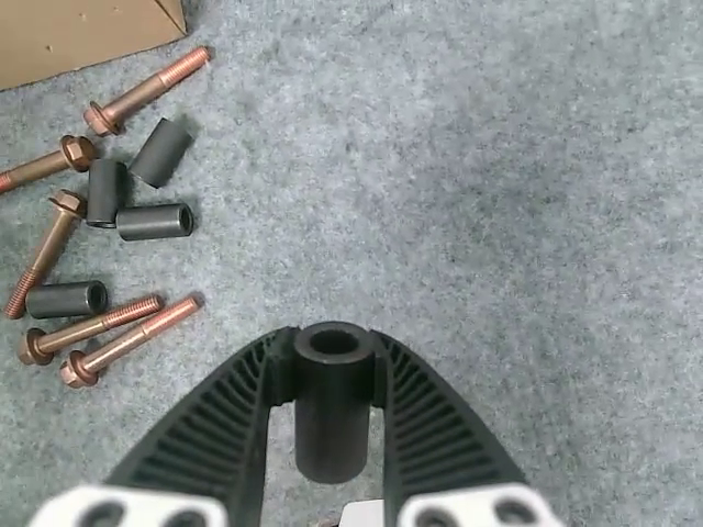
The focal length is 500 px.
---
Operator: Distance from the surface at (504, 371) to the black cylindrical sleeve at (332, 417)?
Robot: 145 millimeters
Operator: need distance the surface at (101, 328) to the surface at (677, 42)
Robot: 328 millimeters
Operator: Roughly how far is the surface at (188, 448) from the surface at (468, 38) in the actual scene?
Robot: 250 millimeters
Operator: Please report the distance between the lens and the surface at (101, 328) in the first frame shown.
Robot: 256 millimeters
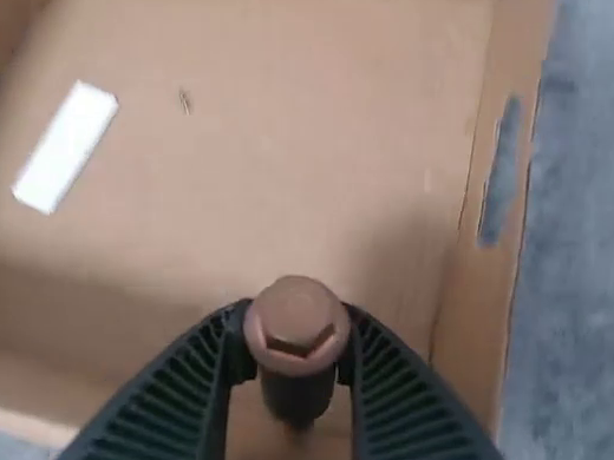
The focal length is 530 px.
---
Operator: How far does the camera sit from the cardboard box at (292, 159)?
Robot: 197 millimeters
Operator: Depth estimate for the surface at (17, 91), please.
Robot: 209 millimeters
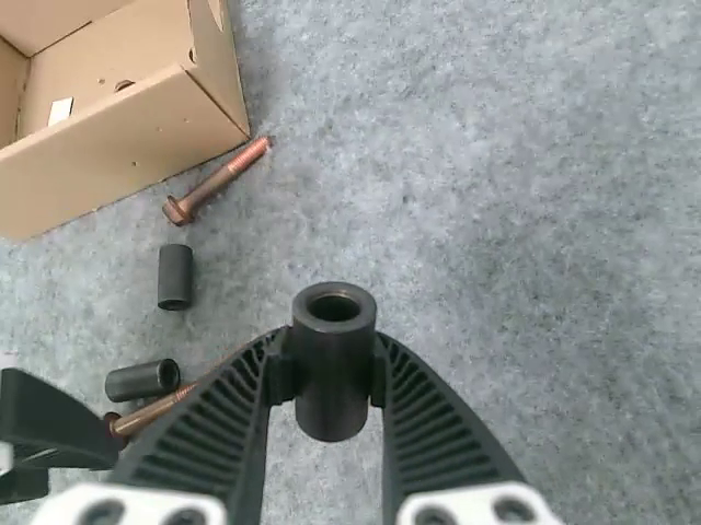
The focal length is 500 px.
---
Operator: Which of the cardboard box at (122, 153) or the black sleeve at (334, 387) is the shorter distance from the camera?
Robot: the black sleeve
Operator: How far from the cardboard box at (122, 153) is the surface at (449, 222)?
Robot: 188 millimeters
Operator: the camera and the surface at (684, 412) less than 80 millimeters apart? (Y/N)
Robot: N
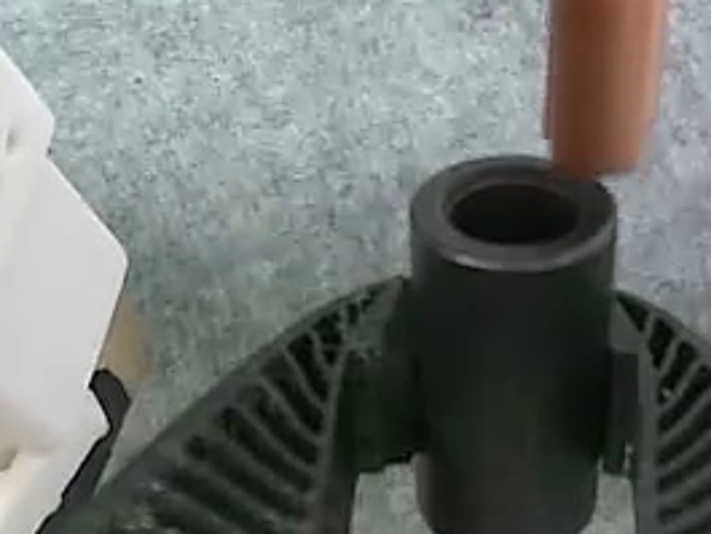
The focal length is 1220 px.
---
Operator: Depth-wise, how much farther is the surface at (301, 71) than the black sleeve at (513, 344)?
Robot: 170 millimeters
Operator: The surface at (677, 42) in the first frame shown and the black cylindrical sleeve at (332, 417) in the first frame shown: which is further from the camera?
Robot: the surface at (677, 42) in the first frame shown
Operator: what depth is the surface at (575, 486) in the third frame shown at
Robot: 190 millimeters
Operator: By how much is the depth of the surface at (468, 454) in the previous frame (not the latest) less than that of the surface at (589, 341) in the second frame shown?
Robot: 90 millimeters
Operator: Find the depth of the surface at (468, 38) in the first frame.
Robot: 266 millimeters
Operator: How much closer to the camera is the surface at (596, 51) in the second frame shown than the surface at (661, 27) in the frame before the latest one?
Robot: 44 millimeters
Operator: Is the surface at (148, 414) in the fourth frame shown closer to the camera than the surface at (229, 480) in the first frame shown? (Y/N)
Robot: N
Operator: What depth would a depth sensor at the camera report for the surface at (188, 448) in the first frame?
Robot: 88 millimeters
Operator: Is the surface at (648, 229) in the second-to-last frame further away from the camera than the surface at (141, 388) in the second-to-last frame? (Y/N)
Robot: N
